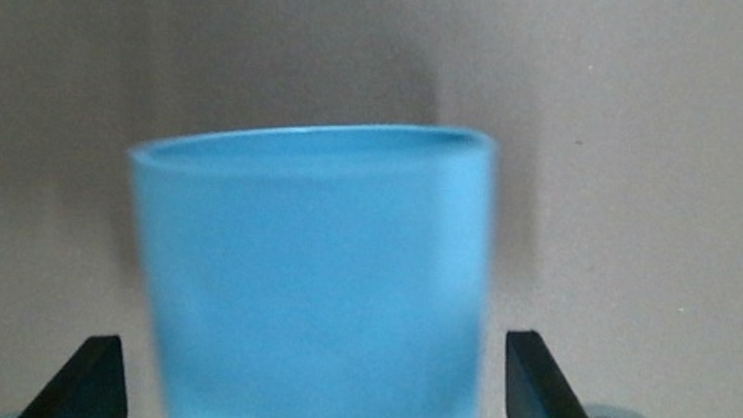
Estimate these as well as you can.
Prompt: the cup at <314, 299> less than 7 centimetres from the end effector fingertips
Response: Yes

